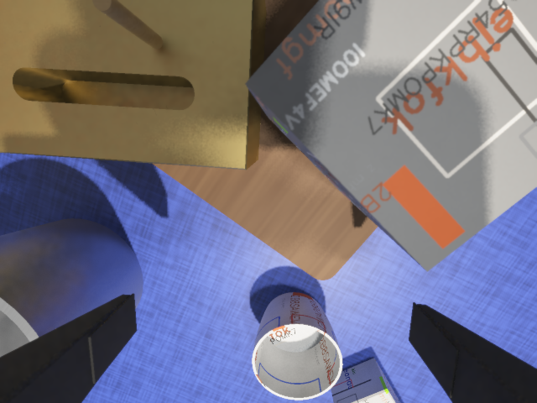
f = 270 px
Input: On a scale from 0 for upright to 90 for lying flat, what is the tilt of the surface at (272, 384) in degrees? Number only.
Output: 2
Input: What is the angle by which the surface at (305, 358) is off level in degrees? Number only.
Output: 81
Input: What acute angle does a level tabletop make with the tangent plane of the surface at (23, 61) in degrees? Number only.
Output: 0
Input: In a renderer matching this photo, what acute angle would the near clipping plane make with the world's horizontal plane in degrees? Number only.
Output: 13
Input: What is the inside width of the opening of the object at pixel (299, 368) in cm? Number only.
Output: 4.4
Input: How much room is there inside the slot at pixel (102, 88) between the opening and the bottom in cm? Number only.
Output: 2.2
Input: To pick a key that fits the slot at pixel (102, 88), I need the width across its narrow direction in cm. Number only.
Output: 1.1
